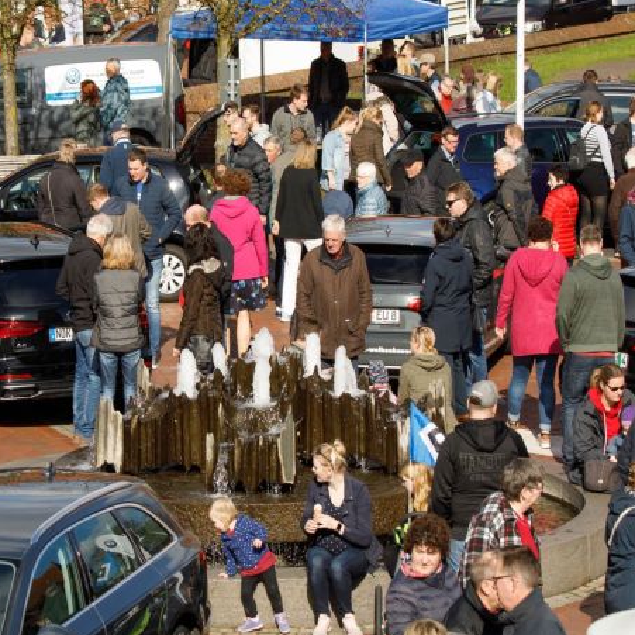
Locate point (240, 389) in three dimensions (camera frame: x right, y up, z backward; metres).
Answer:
(-0.54, -0.50, -15.58)

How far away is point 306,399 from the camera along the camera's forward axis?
49.2 feet

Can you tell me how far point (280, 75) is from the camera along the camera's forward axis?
37891 millimetres

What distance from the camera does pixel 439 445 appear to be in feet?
46.9

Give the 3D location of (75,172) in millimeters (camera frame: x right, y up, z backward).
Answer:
(-2326, 1392, -21443)

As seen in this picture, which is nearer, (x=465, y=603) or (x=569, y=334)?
(x=465, y=603)

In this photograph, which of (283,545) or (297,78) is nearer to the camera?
(283,545)

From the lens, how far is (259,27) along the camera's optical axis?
29163 mm

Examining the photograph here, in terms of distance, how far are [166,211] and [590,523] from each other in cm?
754

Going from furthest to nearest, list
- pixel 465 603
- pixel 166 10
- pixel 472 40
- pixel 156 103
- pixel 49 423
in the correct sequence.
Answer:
pixel 472 40, pixel 166 10, pixel 156 103, pixel 49 423, pixel 465 603

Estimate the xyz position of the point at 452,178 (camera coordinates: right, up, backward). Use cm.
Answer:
(136, 141, -2269)

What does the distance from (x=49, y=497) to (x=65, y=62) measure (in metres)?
18.4

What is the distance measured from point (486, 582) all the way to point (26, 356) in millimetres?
9147

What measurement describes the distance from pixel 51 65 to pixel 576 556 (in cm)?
1663

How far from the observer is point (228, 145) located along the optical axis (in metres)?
23.4

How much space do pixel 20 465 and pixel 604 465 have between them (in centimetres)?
399

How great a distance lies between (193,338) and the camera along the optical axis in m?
18.0

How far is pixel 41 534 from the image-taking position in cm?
1090

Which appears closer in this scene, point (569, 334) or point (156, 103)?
point (569, 334)

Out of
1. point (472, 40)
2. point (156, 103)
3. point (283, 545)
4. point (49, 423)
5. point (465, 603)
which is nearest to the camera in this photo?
point (465, 603)

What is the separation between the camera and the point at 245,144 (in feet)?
73.0

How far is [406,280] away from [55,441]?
3.23m

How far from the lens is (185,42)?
37.2 meters
